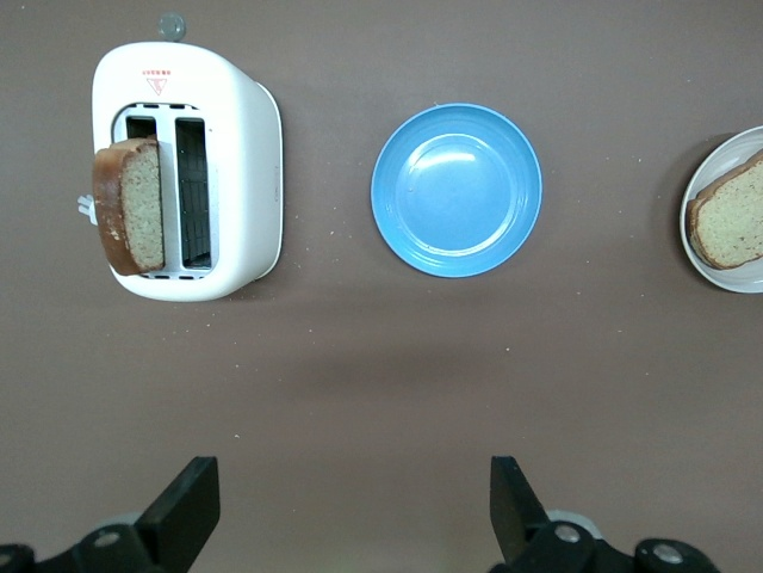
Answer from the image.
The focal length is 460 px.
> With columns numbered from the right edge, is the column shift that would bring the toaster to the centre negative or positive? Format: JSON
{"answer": "negative"}
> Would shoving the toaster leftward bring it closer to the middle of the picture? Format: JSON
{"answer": "no"}
